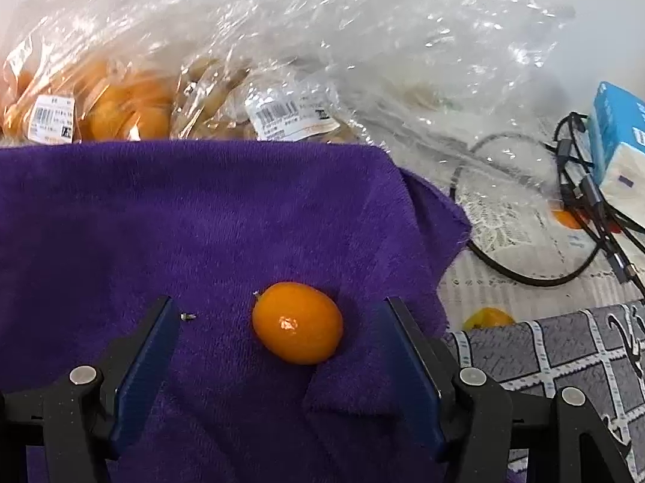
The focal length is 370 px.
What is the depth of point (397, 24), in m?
0.211
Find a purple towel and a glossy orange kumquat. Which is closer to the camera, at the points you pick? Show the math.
Purple towel: pixel (151, 219), depth ≈ 19.5 cm
Glossy orange kumquat: pixel (298, 323), depth ≈ 13.1 cm
Comparison: 13.1 < 19.5
Closer to the camera: glossy orange kumquat
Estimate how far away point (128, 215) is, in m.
0.197
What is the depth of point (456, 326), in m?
0.158
